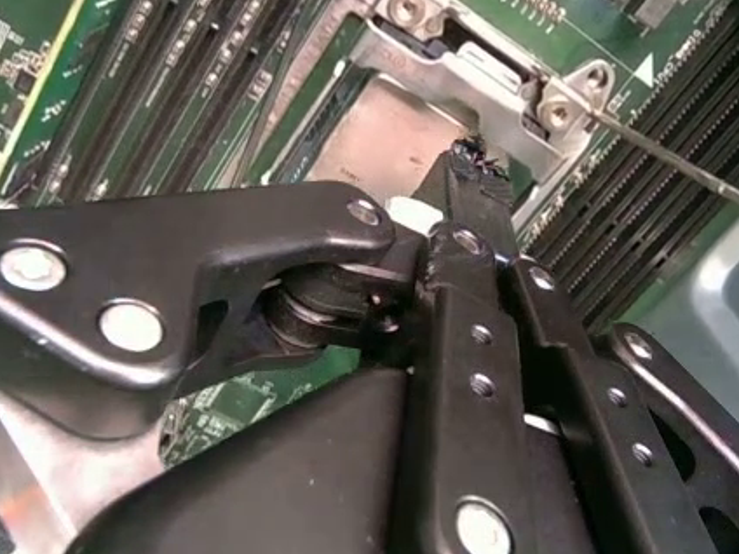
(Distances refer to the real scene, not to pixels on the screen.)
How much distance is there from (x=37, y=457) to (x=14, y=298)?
15 millimetres

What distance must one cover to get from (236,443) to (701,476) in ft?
0.236

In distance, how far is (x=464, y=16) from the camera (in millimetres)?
154

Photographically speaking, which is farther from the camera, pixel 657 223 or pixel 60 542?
pixel 657 223

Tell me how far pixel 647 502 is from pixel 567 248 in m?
0.124

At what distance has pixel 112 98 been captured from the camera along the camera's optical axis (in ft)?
0.542

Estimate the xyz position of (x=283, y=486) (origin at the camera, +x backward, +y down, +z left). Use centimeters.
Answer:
(-6.7, 2.0, 0.8)

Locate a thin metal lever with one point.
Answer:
(694, 176)

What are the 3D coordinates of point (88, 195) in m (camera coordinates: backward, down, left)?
(-0.178, -0.021, 0.071)

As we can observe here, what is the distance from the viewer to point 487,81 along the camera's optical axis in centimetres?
16.0

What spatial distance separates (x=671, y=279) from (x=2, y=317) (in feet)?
0.603

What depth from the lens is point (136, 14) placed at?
155 millimetres

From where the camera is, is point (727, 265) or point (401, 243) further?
point (727, 265)

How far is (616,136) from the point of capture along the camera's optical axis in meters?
0.178

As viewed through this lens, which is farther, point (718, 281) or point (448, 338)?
point (718, 281)

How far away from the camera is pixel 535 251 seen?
0.634 ft

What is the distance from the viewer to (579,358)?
3.95 inches

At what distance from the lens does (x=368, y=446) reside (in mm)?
77
